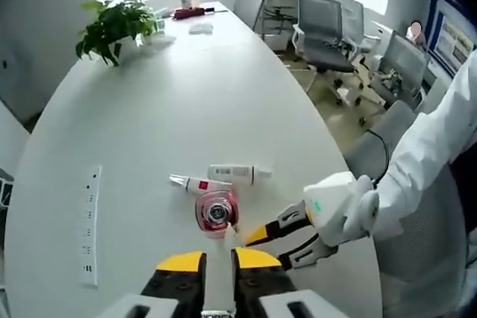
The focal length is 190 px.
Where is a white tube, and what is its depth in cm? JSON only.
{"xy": [246, 175], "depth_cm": 33.2}
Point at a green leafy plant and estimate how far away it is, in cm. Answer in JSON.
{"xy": [126, 18], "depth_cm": 52.3}
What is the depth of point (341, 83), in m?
1.545
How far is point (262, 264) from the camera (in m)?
0.086
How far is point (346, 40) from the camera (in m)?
1.125
